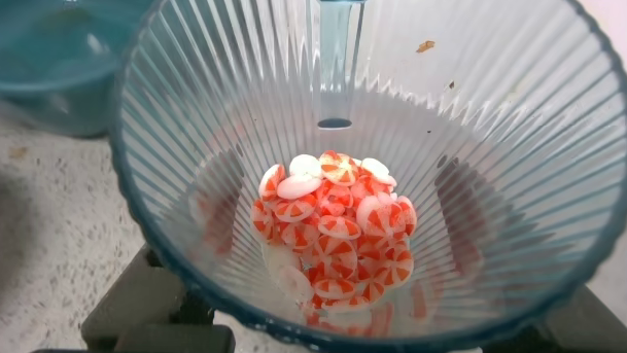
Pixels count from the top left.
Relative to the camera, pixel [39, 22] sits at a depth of 297 mm.
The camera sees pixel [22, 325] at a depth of 180 mm.
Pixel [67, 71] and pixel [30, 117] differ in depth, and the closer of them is pixel [30, 117].
